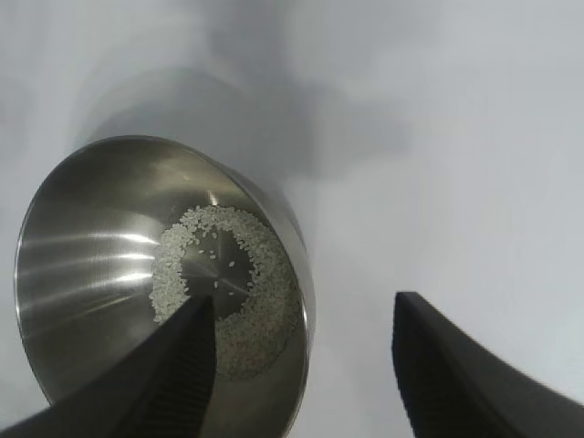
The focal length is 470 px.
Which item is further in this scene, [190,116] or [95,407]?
[190,116]

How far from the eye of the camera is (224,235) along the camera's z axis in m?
0.31

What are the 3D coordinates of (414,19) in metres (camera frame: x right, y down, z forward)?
(0.069, -0.110, 0.274)

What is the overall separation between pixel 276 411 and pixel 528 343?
0.14 metres

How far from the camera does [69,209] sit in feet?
0.87

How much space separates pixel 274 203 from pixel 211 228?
4.9 centimetres

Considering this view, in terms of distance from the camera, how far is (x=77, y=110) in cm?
34.5

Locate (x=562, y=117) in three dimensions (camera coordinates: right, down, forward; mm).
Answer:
(143, -49, 252)

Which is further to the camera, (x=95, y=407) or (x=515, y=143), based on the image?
(x=515, y=143)

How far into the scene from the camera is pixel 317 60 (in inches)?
11.46

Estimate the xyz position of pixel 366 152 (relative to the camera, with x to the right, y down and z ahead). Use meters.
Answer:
(0.043, -0.034, 0.283)

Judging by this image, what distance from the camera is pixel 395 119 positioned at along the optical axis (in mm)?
278

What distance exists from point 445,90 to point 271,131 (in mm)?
107

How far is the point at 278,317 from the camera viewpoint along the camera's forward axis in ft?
0.96

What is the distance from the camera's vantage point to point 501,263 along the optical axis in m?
0.26

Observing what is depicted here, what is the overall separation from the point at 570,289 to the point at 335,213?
0.13 m

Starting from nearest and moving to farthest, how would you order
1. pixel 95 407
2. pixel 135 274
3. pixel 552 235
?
pixel 95 407 < pixel 552 235 < pixel 135 274

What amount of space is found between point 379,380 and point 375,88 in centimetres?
17.5

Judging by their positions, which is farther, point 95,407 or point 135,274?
point 135,274

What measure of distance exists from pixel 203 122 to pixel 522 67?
19.4cm

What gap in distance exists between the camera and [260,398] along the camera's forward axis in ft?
0.88

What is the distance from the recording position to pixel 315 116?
0.957 feet

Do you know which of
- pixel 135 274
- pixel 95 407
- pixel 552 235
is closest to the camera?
pixel 95 407
